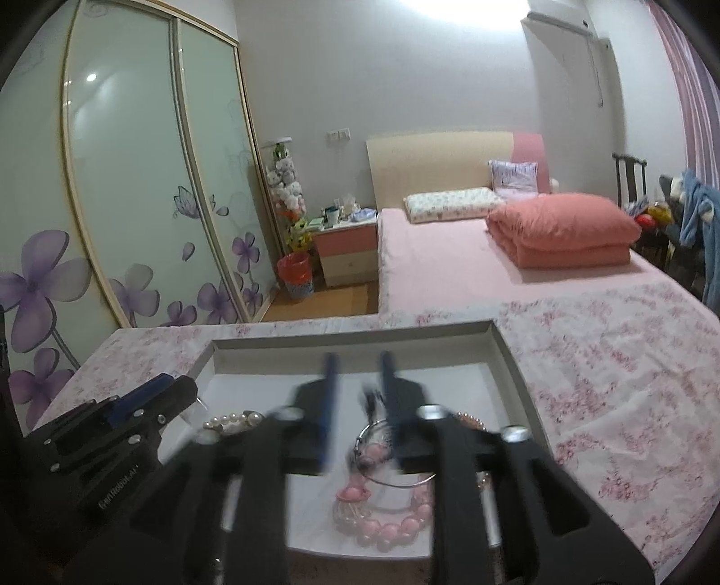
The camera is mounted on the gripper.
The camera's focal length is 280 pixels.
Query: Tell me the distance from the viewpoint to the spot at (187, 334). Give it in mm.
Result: Its depth is about 395 millimeters.
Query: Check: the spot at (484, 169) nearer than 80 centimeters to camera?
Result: Nope
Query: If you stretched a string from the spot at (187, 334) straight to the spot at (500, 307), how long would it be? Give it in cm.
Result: Roughly 48 centimeters.
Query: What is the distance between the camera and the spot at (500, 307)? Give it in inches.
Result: The camera is 13 inches from the spot at (500, 307).
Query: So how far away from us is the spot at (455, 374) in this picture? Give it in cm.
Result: Estimated at 24 centimeters.
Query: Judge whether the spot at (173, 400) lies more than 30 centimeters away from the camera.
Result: Nope
